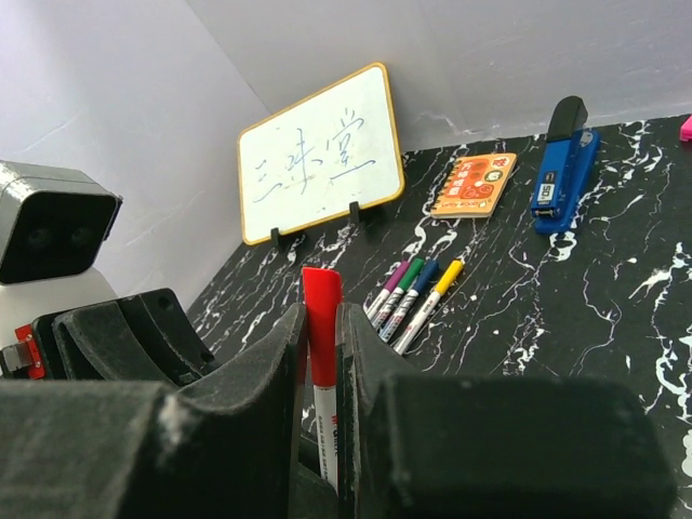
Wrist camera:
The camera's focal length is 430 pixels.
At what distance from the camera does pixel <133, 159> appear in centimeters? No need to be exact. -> 68
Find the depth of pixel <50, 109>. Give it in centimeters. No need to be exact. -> 60
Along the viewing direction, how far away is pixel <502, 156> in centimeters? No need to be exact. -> 53
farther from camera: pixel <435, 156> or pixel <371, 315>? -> pixel <435, 156>
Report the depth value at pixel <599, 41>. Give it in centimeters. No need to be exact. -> 44
